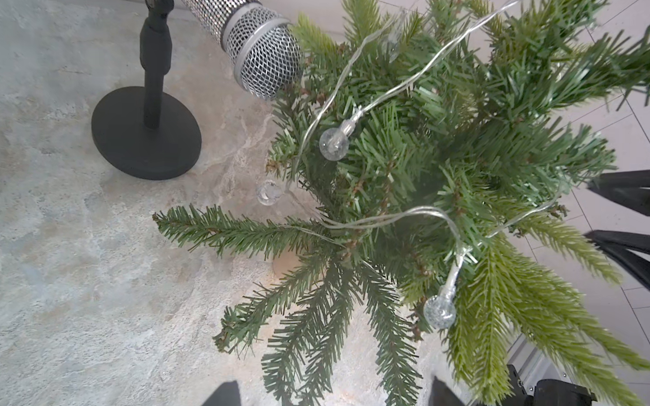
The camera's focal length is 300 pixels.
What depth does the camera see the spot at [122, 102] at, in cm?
36.2

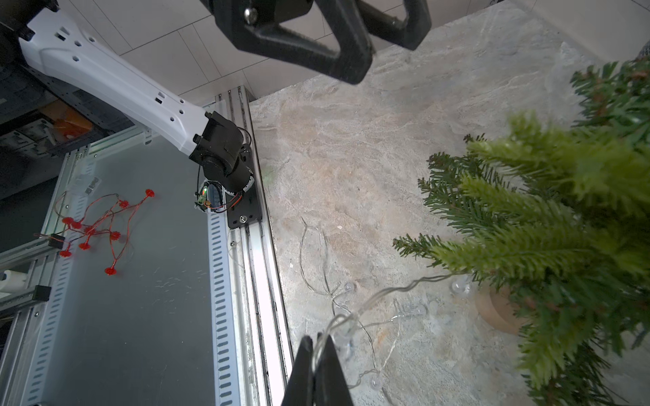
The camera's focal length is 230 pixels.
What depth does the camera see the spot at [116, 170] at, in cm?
63.5

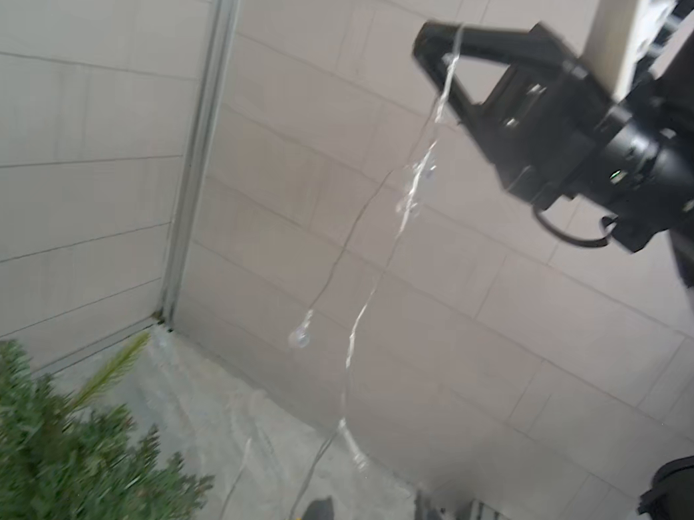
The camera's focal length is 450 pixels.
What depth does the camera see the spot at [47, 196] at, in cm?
65.8

